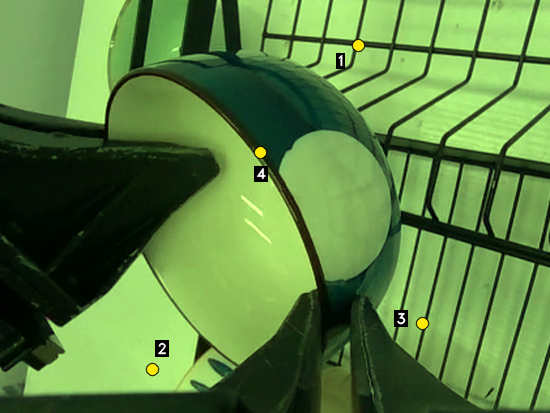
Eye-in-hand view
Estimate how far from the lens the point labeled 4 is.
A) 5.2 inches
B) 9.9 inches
A)

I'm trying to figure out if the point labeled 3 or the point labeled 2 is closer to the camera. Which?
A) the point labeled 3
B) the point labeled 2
A)

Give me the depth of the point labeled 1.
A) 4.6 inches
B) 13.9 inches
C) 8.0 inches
B)

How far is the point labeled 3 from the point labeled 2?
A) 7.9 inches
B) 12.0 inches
B)

